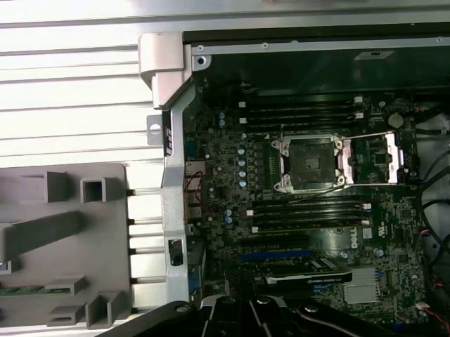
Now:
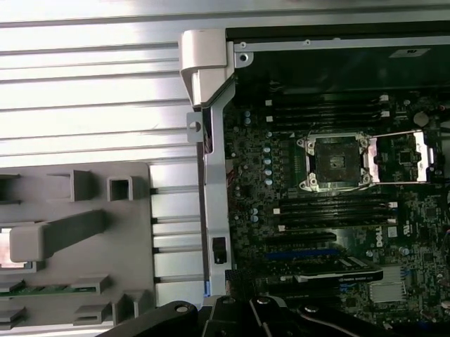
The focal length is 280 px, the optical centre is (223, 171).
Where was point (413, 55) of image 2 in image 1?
[378, 57]
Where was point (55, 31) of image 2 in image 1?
[32, 33]
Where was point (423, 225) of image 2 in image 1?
[398, 227]
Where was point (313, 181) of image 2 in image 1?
[288, 182]
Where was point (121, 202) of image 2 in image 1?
[97, 203]
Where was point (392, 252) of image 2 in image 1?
[367, 253]
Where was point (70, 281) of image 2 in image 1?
[46, 282]
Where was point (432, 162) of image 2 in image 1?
[402, 164]
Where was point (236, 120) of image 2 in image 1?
[211, 122]
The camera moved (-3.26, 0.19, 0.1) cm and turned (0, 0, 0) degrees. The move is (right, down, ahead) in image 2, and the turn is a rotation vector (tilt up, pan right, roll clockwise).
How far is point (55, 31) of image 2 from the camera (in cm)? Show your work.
In image 1: (32, 33)
Lens distortion: small
Without the rotation = (32, 33) rotated by (0, 0, 0) degrees = (32, 33)
Parallax in x = 32 - 55 = -23 px
Pixels from centre = 32 - 223 = -191 px
Depth = (focal length * move right - pixels from centre * move ahead) / parallax = (280 * (-3.26) - (-191) * 0.1) / (-23) = (-912.8 - (-19.1)) / (-23) = -893.7 / (-23) = 38.9 cm
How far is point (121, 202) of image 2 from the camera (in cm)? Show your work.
In image 1: (97, 203)
Lens distortion: small
Without the rotation = (97, 203) rotated by (0, 0, 0) degrees = (97, 203)
Parallax in x = 97 - 121 = -24 px
Pixels from centre = 97 - 223 = -126 px
Depth = (focal length * move right - pixels from centre * move ahead) / parallax = (280 * (-3.26) - (-126) * 0.1) / (-24) = (-912.8 - (-12.6)) / (-24) = -900.2 / (-24) = 37.5 cm
